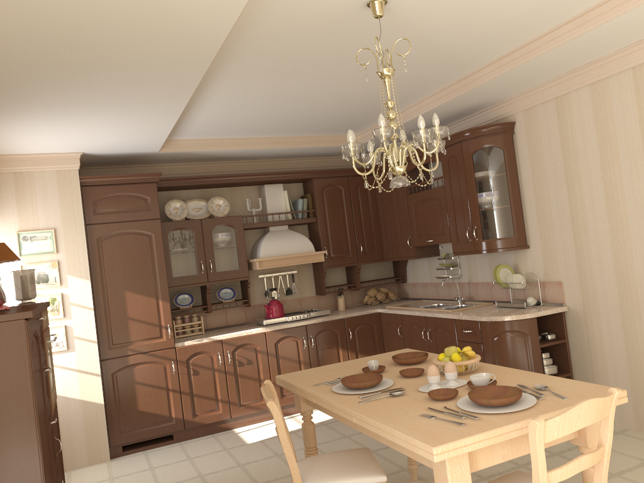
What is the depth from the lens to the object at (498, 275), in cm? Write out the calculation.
Edge pixels: (502, 264), (501, 287)
True span across the view ≈ 18.7 cm
Apparent span = √((502 - 501)² + (287 - 264)²) = 23 px
Focal length ≈ 560 px
Distance from the camera = focal length × true span / apparent span = 560 × 18.7 / 23 = 455.3 cm
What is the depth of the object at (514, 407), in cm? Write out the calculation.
Edge pixels: (457, 405), (536, 400)
True span across the view ≈ 31.0 cm
Apparent span = √((536 - 457)² + (405 - 400)²) = 79 px
Distance from the camera = focal length × true span / apparent span = 560 × 31.0 / 79 = 219.7 cm
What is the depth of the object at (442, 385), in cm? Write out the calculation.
Edge pixels: (418, 388), (467, 381)
True span across the view ≈ 22.2 cm
Apparent span = √((467 - 418)² + (388 - 381)²) = 49 px
Distance from the camera = focal length × true span / apparent span = 560 × 22.2 / 49 = 253.7 cm
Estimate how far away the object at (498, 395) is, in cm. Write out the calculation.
Edge pixels: (468, 395), (521, 395)
True span across the view ≈ 20.8 cm
Apparent span = 521 - 468 = 53 px
Distance from the camera = focal length × true span / apparent span = 560 × 20.8 / 53 = 219.8 cm
